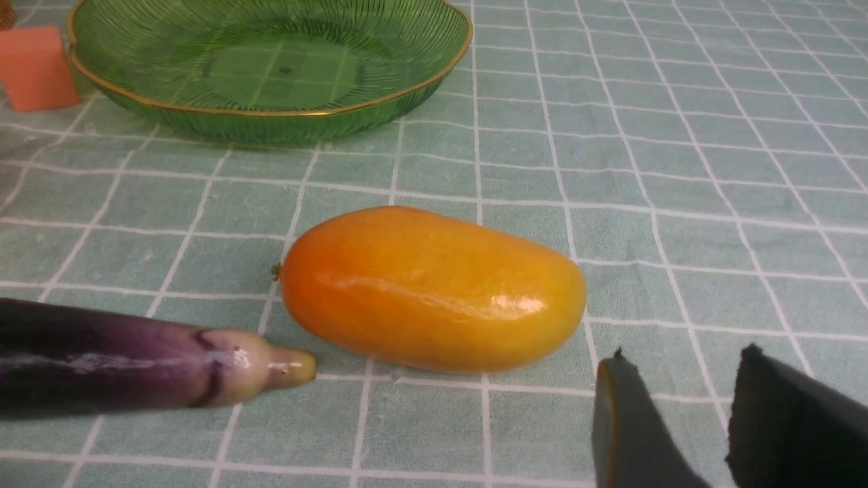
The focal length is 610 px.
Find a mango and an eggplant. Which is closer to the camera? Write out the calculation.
Mango: at (438, 295), depth ≈ 21.1 cm
Eggplant: at (91, 361), depth ≈ 18.5 cm
Compare the depths: 18.5 < 21.1
Answer: eggplant
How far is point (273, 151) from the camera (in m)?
0.35
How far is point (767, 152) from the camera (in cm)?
39.3
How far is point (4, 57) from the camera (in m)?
0.34
